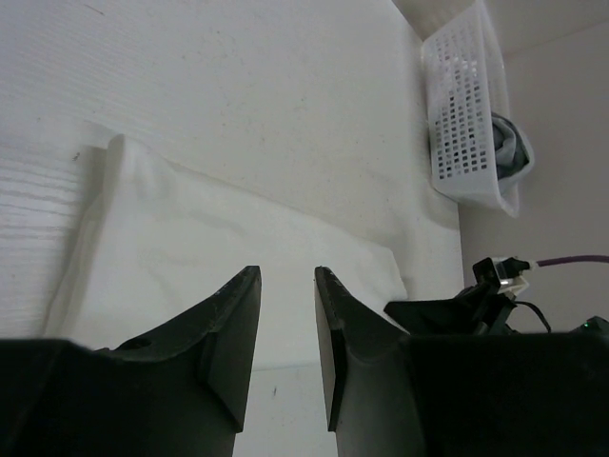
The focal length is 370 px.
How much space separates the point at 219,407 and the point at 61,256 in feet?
0.479

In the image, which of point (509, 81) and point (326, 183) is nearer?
point (326, 183)

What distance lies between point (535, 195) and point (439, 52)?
1.102 feet

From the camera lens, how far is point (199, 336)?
78 millimetres

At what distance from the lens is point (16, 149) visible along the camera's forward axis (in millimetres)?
171

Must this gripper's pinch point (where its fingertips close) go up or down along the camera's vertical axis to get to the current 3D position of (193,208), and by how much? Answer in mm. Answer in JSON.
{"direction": "up", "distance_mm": 33}

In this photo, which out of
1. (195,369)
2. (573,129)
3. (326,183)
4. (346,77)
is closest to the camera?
(195,369)

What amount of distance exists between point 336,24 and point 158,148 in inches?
11.75

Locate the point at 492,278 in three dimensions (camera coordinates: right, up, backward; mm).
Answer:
(220, -51, -417)

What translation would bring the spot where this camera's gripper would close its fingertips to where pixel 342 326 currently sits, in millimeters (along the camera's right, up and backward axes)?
(15, -4, 66)

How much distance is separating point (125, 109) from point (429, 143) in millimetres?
537

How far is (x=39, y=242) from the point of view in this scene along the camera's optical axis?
0.573ft

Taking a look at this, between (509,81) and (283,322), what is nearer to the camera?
(283,322)

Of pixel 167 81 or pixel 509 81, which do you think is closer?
pixel 167 81

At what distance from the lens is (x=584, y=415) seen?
2.9cm

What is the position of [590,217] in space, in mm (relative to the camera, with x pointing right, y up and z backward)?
(527, 29, -660)

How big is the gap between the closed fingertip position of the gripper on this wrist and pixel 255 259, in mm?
139

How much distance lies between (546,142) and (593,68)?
0.145 metres

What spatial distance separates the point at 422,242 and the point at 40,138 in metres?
0.509

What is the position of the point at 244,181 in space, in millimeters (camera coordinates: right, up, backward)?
(-41, 40, -284)

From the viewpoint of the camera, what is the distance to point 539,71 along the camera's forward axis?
0.731 metres

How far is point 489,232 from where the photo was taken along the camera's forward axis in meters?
0.762

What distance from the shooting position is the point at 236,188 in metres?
0.277

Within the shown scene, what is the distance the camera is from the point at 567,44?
2.308 feet

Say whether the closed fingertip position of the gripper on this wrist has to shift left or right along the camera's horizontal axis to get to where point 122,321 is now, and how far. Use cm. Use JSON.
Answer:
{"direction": "left", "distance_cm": 9.1}

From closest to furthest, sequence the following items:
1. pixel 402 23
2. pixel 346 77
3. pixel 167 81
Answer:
pixel 167 81 → pixel 346 77 → pixel 402 23

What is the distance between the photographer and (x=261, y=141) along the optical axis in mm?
303
